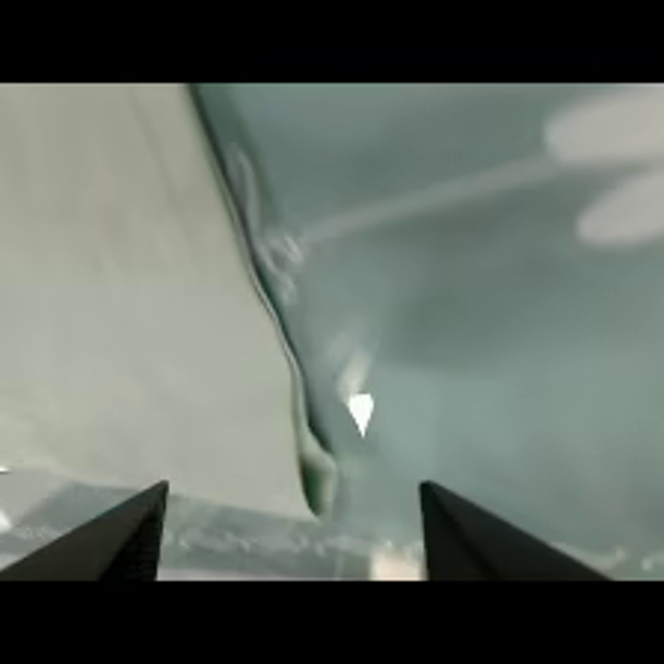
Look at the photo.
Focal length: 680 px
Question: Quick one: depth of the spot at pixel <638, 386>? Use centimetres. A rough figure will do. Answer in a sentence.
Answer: From where the picture was taken, the spot at pixel <638, 386> is about 17 centimetres away.

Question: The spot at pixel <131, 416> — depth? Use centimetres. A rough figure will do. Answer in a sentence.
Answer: The spot at pixel <131, 416> has a depth from the camera of 28 centimetres.

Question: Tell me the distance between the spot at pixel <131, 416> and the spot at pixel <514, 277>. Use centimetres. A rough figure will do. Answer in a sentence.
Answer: In the real scene, the spot at pixel <131, 416> and the spot at pixel <514, 277> are separated by 17 centimetres, point to point.

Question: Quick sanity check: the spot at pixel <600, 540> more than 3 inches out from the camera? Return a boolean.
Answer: true

